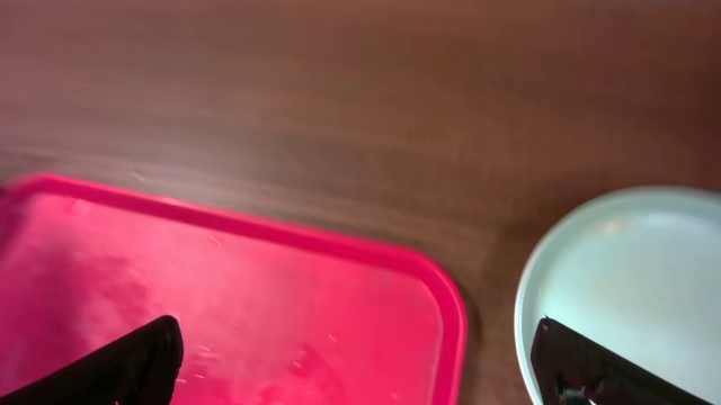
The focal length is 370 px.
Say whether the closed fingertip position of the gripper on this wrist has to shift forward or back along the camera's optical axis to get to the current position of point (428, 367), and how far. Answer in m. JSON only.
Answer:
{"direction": "forward", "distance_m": 0.144}

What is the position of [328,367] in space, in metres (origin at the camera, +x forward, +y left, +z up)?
(0.246, 0.019, -0.112)

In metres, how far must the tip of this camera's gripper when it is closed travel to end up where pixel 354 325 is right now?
0.168

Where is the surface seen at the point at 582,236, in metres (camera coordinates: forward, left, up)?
(0.244, -0.152, -0.024)

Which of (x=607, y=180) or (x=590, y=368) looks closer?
(x=590, y=368)

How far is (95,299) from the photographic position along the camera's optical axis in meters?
0.284

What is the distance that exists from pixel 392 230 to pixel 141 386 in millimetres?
216

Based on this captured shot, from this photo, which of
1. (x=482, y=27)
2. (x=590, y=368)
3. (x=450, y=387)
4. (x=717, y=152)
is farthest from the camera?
(x=482, y=27)

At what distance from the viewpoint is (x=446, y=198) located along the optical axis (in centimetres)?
28.6

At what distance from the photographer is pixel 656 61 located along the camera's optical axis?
312 mm

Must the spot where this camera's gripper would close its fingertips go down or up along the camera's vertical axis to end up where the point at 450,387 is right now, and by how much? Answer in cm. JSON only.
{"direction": "down", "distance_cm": 8.0}

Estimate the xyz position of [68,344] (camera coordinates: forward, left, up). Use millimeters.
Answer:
(273, 218, -109)

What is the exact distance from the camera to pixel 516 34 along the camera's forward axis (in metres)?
0.341

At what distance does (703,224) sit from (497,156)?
0.450ft

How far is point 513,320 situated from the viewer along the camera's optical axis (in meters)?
0.246

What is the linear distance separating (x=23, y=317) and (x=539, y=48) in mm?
490

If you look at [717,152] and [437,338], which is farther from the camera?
[717,152]

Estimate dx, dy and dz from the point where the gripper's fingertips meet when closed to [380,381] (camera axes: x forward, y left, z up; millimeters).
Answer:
(144, -15, -84)

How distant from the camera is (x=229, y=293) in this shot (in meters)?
0.274

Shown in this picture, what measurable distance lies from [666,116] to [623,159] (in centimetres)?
5.6

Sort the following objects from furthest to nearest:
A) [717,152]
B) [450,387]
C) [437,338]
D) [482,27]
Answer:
[482,27] → [717,152] → [437,338] → [450,387]

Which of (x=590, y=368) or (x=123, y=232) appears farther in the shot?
(x=123, y=232)

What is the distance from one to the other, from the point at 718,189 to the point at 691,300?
0.308 ft

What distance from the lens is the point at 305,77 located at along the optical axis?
351 mm

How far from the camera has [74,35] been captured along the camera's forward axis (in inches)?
16.43

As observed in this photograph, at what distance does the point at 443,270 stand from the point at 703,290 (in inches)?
6.43

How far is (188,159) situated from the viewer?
33.0cm
